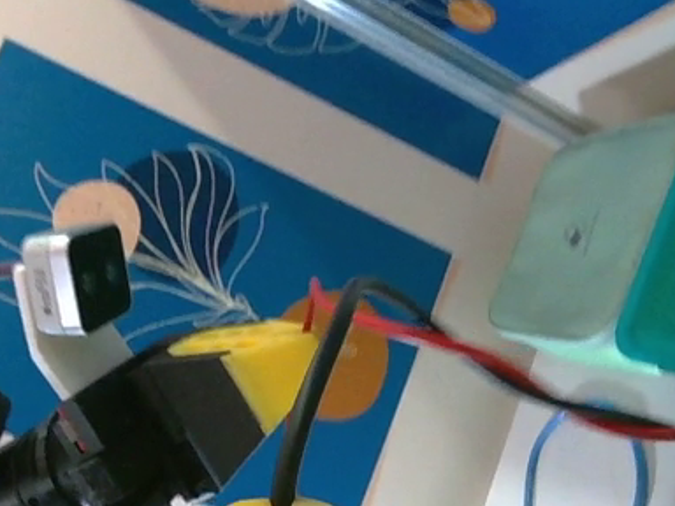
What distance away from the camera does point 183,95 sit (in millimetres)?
839

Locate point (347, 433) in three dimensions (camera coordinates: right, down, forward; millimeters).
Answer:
(11, 227, 864)

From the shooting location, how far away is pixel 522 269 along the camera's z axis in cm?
84.4

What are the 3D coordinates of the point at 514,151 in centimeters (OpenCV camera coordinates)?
(24.3, -13.9, 99.6)

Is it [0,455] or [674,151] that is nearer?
[0,455]

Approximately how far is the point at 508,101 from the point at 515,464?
1.577ft

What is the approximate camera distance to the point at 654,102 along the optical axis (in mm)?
913

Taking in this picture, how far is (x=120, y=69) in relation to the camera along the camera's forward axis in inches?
32.10

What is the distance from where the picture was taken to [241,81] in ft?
2.843

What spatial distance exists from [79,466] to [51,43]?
26.47 inches

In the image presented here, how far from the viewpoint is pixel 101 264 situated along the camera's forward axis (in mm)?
280

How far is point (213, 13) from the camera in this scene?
0.863 m

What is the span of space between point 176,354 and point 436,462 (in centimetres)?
70.0

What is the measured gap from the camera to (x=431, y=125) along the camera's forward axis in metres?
0.955

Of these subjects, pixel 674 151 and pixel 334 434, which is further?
pixel 334 434

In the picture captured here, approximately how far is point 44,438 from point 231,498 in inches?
21.70
